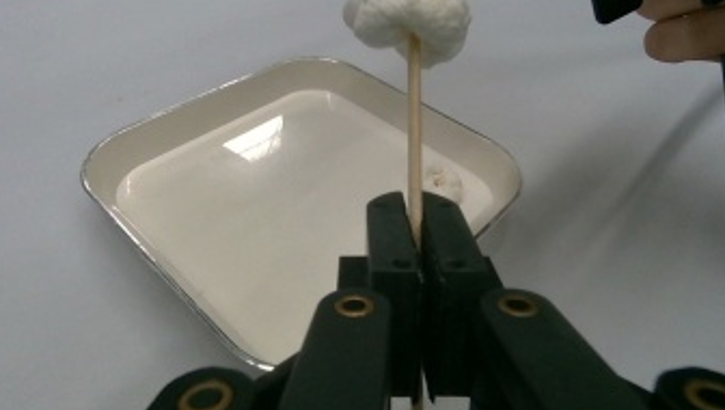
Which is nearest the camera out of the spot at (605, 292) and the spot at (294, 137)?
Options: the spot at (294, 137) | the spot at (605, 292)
the spot at (605, 292)

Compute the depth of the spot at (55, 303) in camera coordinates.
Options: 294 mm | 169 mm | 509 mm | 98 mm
169 mm

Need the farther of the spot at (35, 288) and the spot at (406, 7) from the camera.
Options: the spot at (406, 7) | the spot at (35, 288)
the spot at (35, 288)

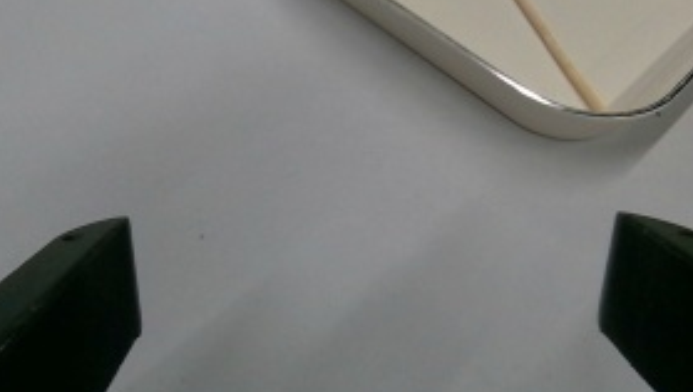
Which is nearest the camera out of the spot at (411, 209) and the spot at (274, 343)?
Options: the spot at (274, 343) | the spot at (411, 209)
the spot at (274, 343)

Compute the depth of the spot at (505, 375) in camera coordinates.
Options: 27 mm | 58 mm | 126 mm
126 mm

